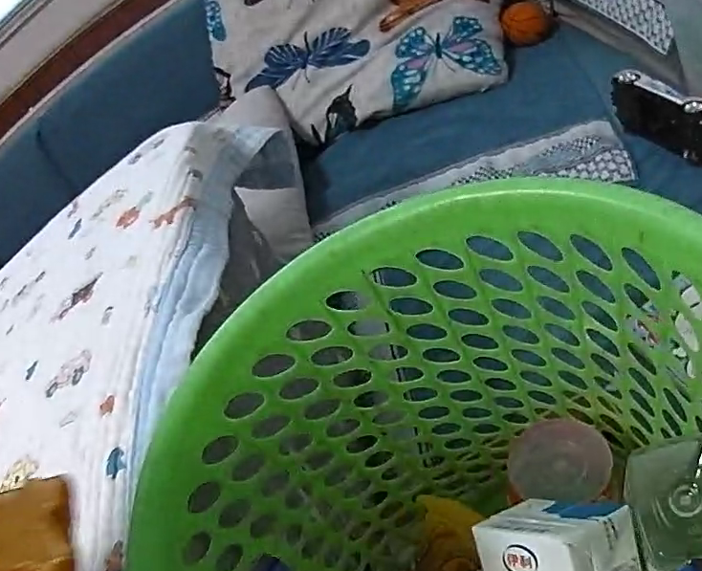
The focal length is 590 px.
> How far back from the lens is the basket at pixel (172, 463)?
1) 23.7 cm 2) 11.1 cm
1) 23.7 cm
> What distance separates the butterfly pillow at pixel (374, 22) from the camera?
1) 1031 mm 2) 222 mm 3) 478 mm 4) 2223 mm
1) 1031 mm
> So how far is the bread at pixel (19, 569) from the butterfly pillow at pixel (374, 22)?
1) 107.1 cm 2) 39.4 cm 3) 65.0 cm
1) 107.1 cm
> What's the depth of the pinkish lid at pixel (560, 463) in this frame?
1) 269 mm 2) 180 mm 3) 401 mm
1) 269 mm
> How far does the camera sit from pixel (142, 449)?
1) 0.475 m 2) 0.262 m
2) 0.262 m
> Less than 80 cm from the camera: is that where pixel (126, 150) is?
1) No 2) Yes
1) No
